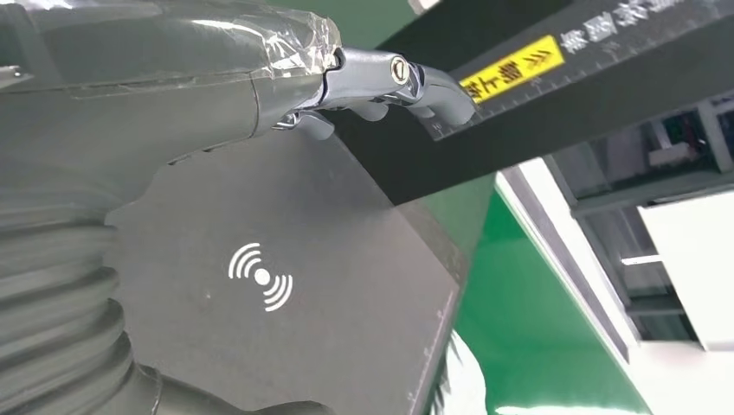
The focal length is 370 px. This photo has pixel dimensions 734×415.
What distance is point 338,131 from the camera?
0.379 meters

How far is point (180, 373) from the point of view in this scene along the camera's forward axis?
0.743ft
